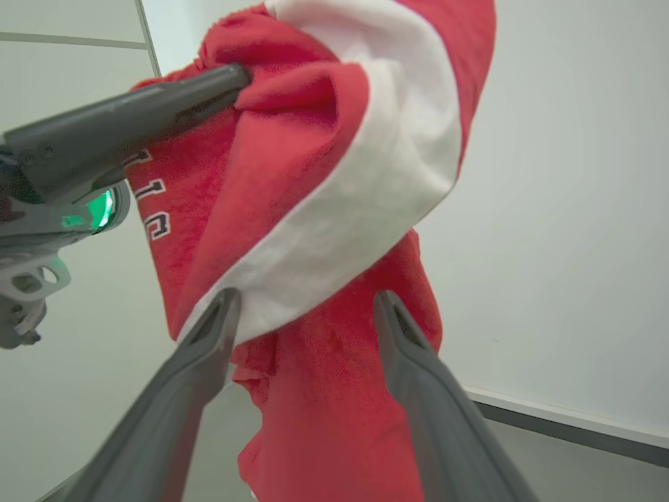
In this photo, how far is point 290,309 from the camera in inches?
4.07

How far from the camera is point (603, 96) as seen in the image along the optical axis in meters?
0.473

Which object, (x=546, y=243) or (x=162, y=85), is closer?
(x=162, y=85)

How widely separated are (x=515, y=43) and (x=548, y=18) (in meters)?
0.046

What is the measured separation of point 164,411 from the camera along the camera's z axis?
0.202 feet

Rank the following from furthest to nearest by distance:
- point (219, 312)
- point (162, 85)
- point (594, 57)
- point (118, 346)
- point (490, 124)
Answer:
point (118, 346) > point (490, 124) > point (594, 57) > point (162, 85) > point (219, 312)

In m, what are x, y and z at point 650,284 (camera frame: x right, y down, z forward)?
(0.461, 0.049, 0.504)

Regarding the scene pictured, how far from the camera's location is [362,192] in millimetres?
91

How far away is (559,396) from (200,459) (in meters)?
0.795

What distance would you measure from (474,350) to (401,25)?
0.716m

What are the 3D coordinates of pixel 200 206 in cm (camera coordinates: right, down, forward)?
(-4.8, -1.6, 11.8)

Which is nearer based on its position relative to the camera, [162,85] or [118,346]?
[162,85]

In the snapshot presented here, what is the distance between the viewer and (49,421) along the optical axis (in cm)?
59.0

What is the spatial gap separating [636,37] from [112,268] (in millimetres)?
924

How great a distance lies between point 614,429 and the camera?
22.92 inches

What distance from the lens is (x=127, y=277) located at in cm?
70.3

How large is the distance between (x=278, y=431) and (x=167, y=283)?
7.8 cm

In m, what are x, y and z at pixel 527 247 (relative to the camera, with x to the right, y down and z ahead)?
(0.322, -0.005, 0.586)

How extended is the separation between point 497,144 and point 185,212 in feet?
1.854

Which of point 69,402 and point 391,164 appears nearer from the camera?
point 391,164

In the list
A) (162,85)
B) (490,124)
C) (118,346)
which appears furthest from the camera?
(118,346)

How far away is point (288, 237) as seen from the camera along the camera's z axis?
0.094 m

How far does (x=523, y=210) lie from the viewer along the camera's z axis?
572mm
